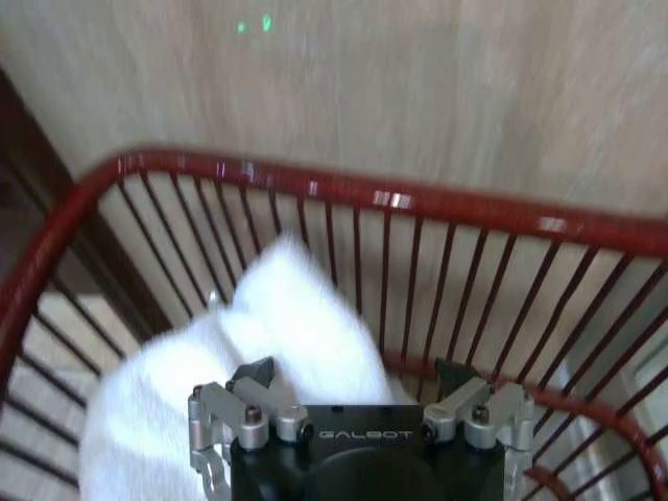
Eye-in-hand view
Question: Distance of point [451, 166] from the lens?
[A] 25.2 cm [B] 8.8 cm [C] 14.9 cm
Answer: [A]

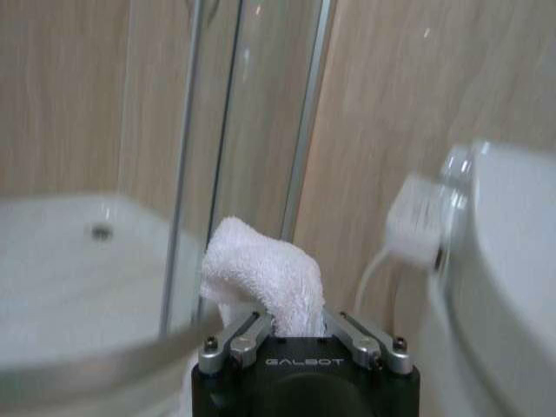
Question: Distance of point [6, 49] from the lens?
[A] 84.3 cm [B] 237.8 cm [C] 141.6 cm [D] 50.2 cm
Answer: [A]

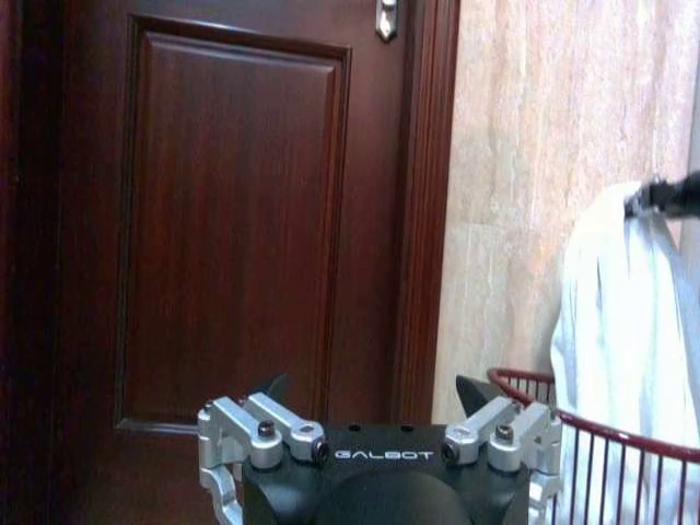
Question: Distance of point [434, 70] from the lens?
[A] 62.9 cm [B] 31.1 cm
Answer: [A]

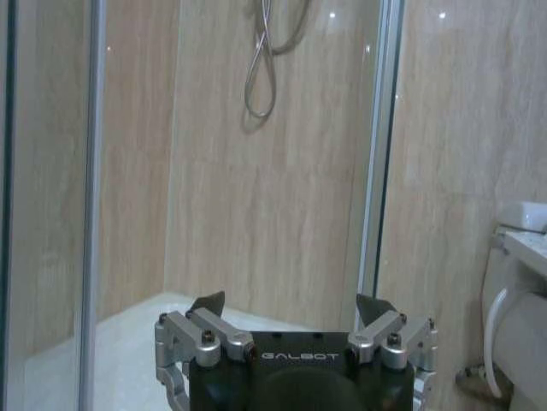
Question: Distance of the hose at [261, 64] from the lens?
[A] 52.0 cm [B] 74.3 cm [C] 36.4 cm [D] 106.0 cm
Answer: [D]

